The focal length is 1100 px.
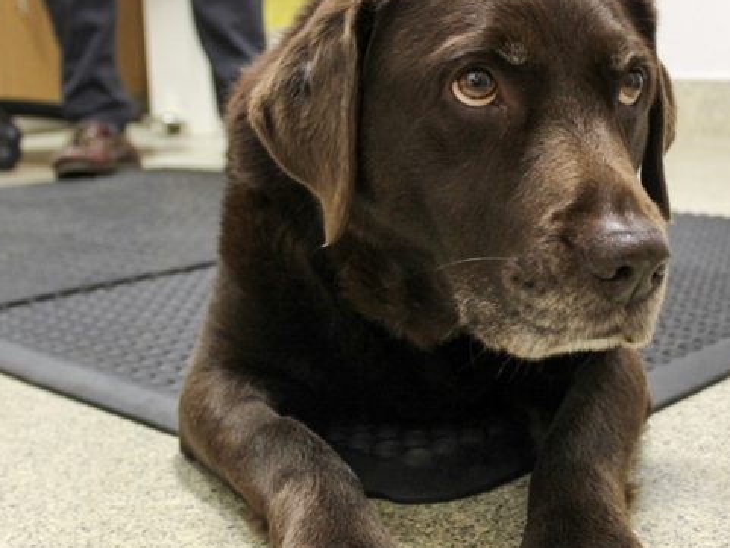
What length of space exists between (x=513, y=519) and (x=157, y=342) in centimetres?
79

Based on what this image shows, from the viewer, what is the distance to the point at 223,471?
110 cm

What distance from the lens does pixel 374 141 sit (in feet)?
3.54

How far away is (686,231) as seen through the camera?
7.59 ft

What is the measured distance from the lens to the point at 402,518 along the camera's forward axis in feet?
3.51

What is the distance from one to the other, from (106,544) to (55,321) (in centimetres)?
86

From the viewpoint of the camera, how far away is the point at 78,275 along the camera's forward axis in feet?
7.11

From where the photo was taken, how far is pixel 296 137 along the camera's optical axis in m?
1.08

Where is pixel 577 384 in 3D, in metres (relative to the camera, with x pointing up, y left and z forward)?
(-0.11, -0.22, 1.12)

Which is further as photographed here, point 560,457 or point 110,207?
point 110,207

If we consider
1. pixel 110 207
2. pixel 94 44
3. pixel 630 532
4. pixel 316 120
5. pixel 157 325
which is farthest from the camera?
pixel 94 44

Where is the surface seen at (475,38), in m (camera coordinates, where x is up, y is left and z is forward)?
(0.21, -0.10, 1.00)

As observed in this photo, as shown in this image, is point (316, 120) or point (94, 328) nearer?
point (316, 120)

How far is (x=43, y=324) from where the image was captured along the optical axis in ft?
6.05

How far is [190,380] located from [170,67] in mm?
4044

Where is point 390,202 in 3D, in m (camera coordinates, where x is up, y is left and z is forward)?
(0.07, -0.03, 1.08)

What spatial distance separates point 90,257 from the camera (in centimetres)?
234

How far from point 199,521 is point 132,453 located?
225 millimetres

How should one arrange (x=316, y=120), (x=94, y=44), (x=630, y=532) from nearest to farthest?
1. (x=630, y=532)
2. (x=316, y=120)
3. (x=94, y=44)

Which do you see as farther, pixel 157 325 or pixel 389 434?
pixel 157 325

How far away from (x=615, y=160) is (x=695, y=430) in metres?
0.44

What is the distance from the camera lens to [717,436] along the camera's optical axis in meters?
1.26

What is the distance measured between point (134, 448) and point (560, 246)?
630mm
